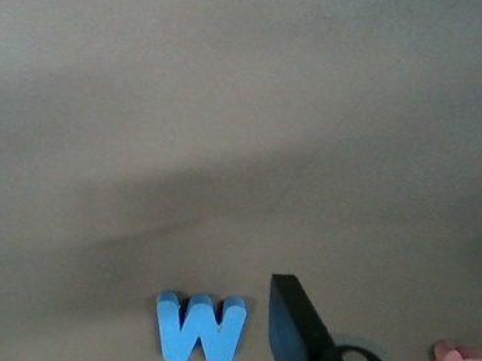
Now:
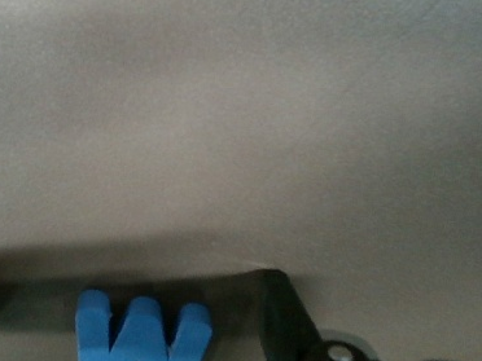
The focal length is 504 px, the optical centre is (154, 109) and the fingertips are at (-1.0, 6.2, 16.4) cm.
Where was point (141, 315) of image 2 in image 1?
[199, 305]
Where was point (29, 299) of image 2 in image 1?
[119, 296]
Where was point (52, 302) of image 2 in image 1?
[138, 298]
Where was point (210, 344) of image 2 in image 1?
[246, 322]
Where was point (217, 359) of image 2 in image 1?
[252, 331]
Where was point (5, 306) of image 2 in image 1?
[98, 299]
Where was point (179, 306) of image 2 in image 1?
[224, 297]
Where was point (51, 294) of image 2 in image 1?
[136, 293]
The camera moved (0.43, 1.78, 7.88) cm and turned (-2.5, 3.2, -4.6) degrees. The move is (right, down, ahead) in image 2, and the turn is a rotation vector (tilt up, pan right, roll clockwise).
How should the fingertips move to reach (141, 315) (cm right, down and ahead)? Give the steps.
Same point in image 1: (199, 305)
Lens distortion: small
With the camera's turn undone = (199, 305) rotated by (2.5, -3.2, 4.6) degrees = (156, 281)
Shift in y = 281 - 315 = -34 px
Pixels from centre = 281 - 109 = 172 px
Depth = (focal length * move down - pixels from centre * move ahead) / shift = (504 * 1.78 - 172 * 7.88) / (-34) = (897.12 - 1355.36) / (-34) = -458.24 / (-34) = 13.5 cm
Right of the camera = (x - centre x) * depth / focal length = (141 - 154) * 13.5 / 504 = -0.3 cm
Down from the camera = (y - centre y) * depth / focal length = (315 - 109) * 13.5 / 504 = 5.5 cm
Offset = (right, down, depth) - fingertips = (-0.3, 5.5, 13.5) - (-1.0, 6.2, 16.4) = (0.7, -0.7, -2.9) cm
If I closed now, would that point be between the fingertips? maybe
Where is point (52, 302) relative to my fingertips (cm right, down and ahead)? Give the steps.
Same point in image 1: (138, 298)
Lens distortion: small
With the camera's turn undone = (138, 298) rotated by (2.5, -3.2, 4.6) degrees = (96, 271)
Shift in x = 96 - 52 = 44 px
Pixels from centre = 96 - 154 = -58 px
Depth = (focal length * move right - pixels from centre * move ahead) / shift = (504 * 0.43 - (-58) * 7.88) / 44 = (216.72 - (-457.04)) / 44 = 673.76 / 44 = 15.3 cm
Right of the camera = (x - centre x) * depth / focal length = (52 - 154) * 15.3 / 504 = -3.1 cm
Down from the camera = (y - centre y) * depth / focal length = (302 - 109) * 15.3 / 504 = 5.9 cm
Offset = (right, down, depth) - fingertips = (-3.1, 5.9, 15.3) - (-1.0, 6.2, 16.4) = (-2.1, -0.3, -1.1) cm
If I closed now, would that point be between the fingertips? maybe
